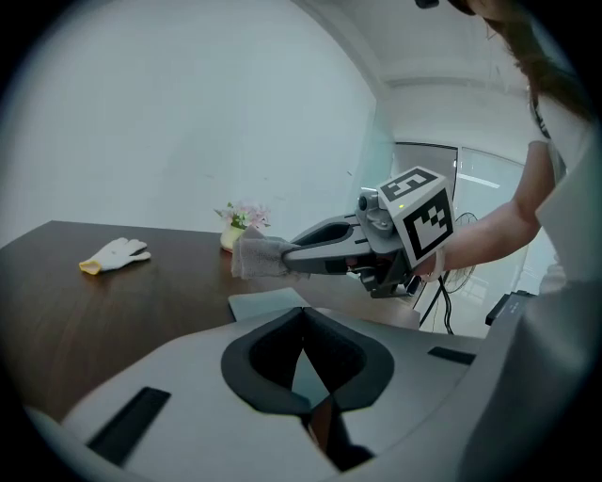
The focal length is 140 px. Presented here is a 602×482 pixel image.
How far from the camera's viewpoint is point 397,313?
1.166 ft

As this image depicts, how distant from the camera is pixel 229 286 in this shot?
0.295 m

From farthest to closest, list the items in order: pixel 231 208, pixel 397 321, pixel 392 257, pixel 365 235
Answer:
pixel 231 208, pixel 397 321, pixel 365 235, pixel 392 257

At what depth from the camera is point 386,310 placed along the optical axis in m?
0.366

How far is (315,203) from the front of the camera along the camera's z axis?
1055mm

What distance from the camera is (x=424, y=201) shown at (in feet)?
0.313

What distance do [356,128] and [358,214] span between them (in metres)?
1.479

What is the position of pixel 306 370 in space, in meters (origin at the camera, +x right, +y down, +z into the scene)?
(0.004, 0.175, 0.152)

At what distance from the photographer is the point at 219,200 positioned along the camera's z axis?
1.964 ft

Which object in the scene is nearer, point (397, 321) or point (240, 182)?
point (397, 321)

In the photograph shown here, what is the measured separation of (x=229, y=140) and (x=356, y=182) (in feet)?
3.956

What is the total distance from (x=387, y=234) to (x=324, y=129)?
111.4 cm

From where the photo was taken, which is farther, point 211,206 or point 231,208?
point 211,206

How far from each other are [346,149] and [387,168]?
1.111 m

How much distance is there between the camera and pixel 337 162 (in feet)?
3.563

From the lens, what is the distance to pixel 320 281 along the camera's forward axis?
17.67 inches

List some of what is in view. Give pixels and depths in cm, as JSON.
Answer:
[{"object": "notebook", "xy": [267, 304], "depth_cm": 26.3}, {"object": "cloth", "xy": [256, 256], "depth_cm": 15.5}]

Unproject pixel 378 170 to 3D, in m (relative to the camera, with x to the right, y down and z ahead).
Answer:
(0.981, -0.908, 1.628)
